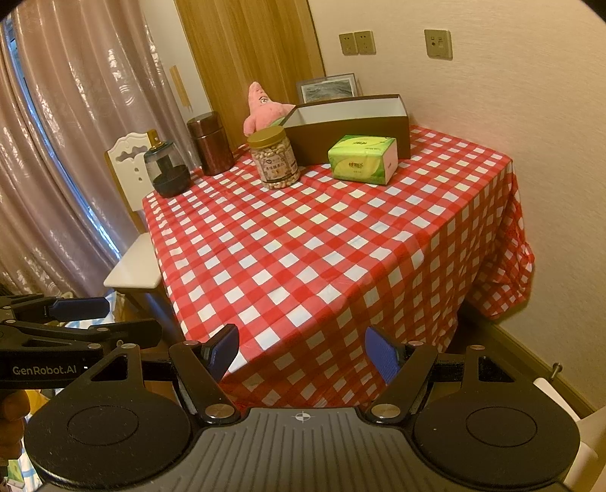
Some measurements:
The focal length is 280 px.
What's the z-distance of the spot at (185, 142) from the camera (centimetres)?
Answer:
Depth: 156.5cm.
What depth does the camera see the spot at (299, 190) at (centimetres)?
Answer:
The spot at (299, 190) sits about 65.8cm away.
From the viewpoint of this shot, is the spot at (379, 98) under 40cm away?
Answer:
No
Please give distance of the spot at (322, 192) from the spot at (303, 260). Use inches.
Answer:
Just about 8.8in.
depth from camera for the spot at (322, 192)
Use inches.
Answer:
It's roughly 24.7in from the lens.
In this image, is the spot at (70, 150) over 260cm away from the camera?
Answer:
No
